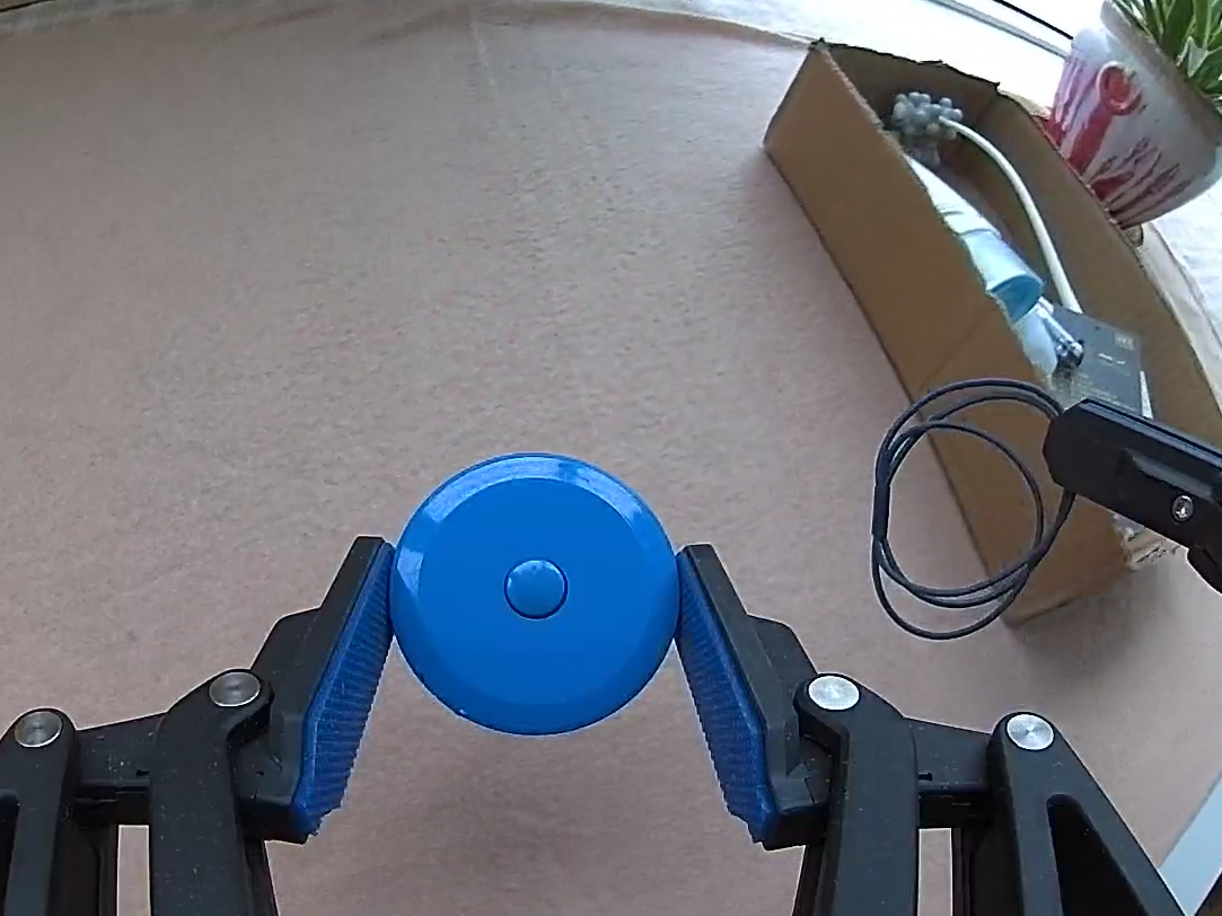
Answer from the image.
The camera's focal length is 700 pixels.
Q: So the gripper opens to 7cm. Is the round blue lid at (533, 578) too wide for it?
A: No.
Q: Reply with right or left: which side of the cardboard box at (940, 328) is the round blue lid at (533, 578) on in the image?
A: Left.
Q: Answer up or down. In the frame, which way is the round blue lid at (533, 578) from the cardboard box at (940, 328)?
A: Down.
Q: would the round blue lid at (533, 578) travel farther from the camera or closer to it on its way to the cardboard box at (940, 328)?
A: Farther.
